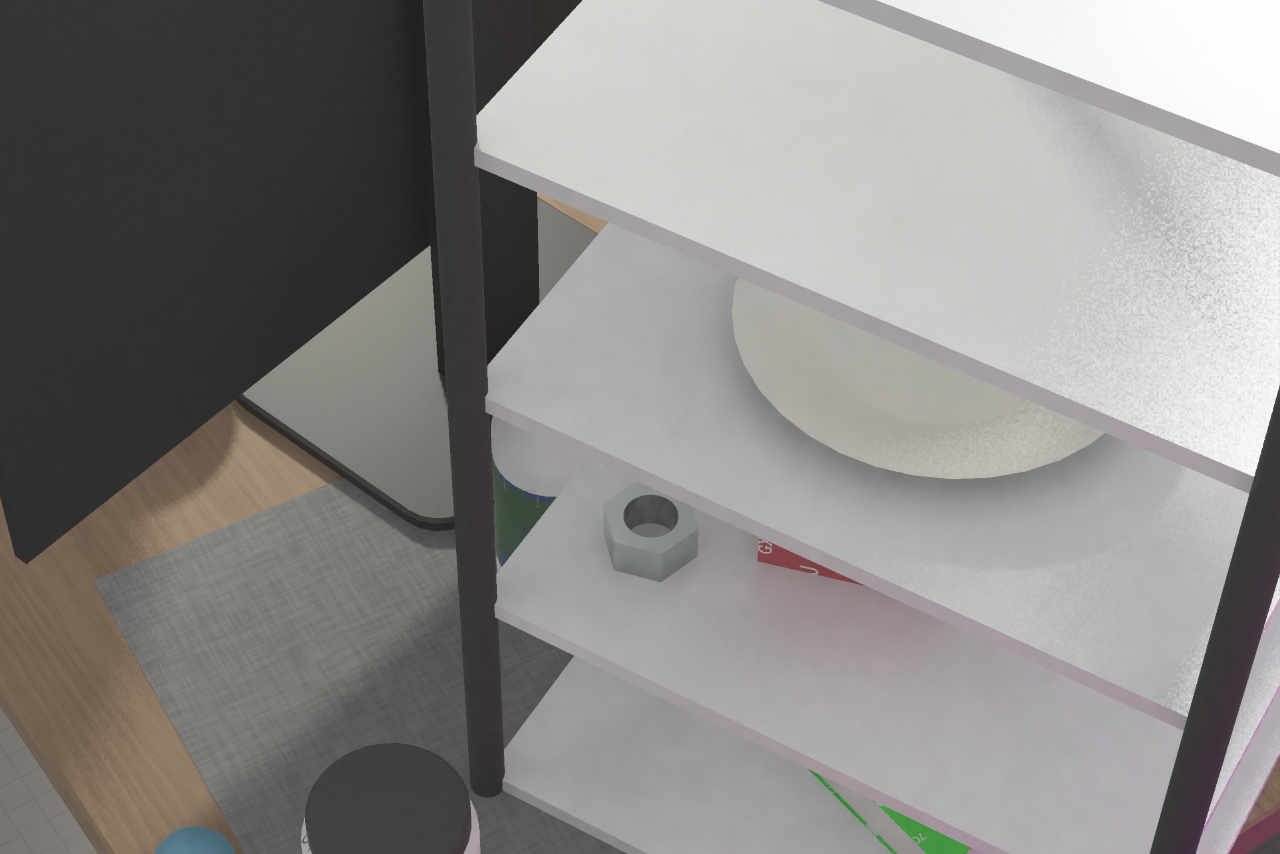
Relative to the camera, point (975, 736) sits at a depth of 1.19 meters.
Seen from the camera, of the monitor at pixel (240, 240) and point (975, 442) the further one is the monitor at pixel (240, 240).
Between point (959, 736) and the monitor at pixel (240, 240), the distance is 0.41 meters.
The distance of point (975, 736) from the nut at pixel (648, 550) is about 0.16 meters.
